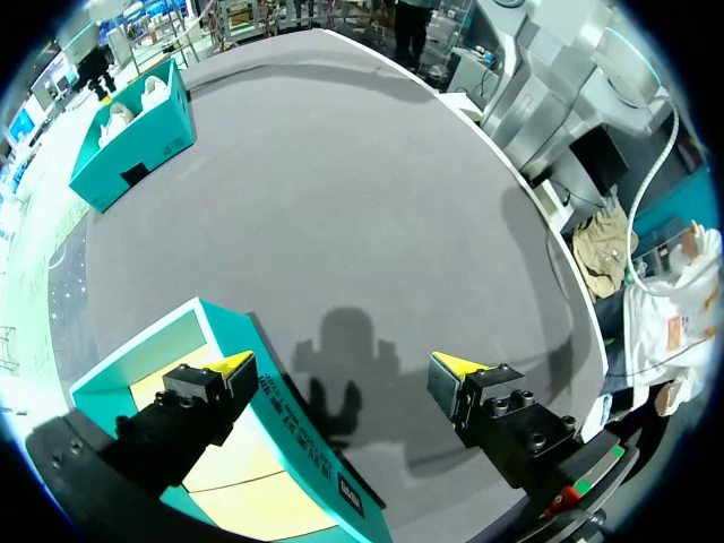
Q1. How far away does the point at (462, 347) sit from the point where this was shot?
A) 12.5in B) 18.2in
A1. A)

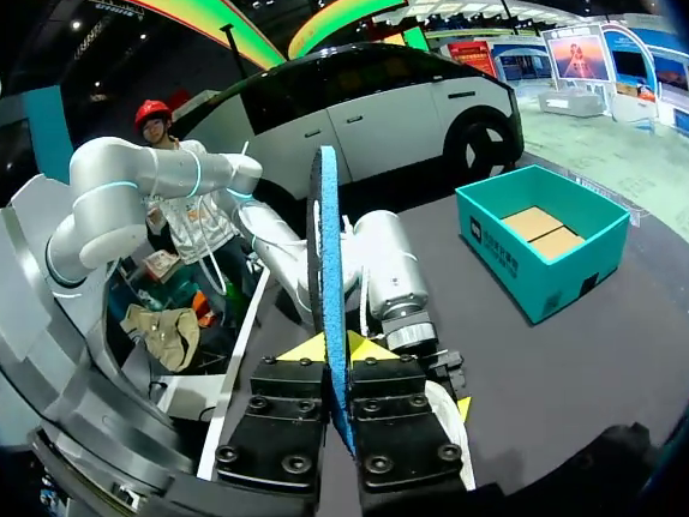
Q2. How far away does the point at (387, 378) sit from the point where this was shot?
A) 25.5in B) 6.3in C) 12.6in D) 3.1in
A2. D)

